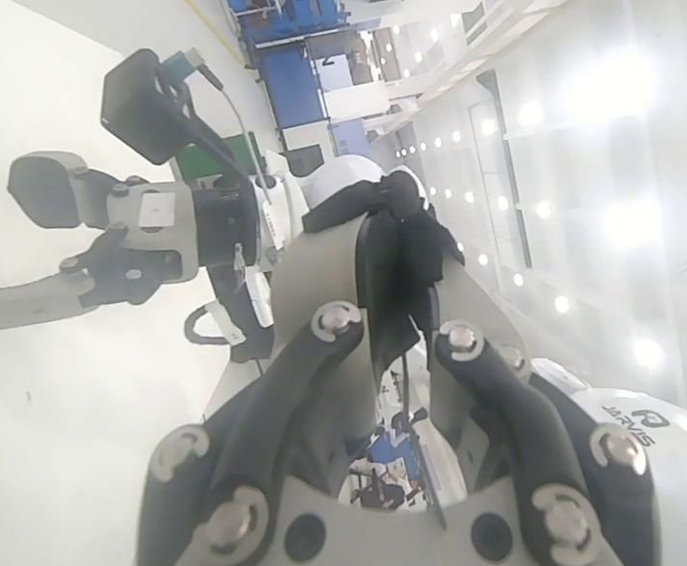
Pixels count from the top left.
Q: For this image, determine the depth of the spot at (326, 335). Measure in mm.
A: 95 mm.
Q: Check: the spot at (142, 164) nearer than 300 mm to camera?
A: No.
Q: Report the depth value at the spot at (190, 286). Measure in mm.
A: 822 mm.
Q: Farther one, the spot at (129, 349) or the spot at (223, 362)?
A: The spot at (223, 362).
